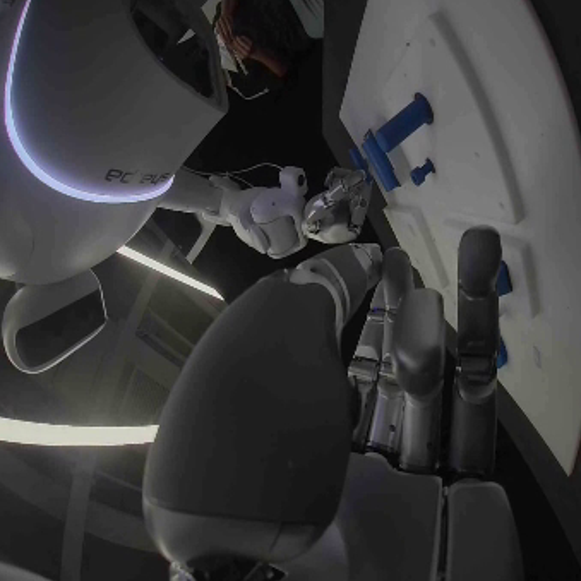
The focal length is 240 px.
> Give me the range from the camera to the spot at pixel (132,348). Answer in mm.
2252 millimeters
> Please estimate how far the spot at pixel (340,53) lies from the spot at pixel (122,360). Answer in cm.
270.5 centimeters
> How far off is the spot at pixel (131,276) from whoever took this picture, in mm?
2520 millimeters
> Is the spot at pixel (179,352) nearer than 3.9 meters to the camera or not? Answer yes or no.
yes
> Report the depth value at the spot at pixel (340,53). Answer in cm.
21.2 centimeters
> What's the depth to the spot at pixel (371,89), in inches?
7.7 inches
